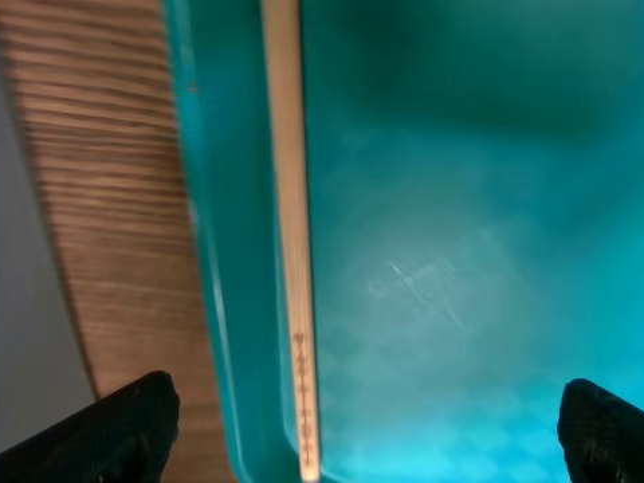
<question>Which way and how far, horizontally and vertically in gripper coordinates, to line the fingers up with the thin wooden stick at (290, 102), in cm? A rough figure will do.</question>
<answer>left 2 / up 6</answer>
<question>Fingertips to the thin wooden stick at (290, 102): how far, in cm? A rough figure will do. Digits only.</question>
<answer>7</answer>
